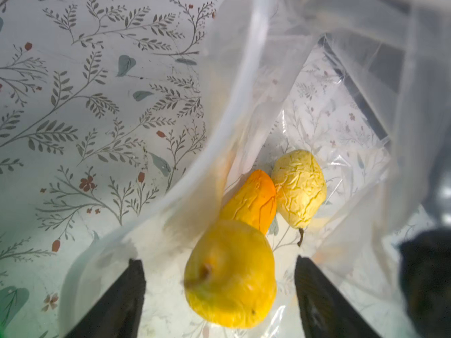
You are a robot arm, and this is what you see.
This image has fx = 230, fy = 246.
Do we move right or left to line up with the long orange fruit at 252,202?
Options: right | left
right
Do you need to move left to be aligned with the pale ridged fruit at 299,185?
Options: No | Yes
No
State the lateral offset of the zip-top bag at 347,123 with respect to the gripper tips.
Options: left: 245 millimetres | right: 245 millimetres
right: 245 millimetres
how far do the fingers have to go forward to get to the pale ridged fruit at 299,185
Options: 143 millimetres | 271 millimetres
143 millimetres
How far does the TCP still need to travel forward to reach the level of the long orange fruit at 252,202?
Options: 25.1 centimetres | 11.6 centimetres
11.6 centimetres
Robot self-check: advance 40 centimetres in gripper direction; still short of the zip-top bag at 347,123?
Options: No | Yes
No
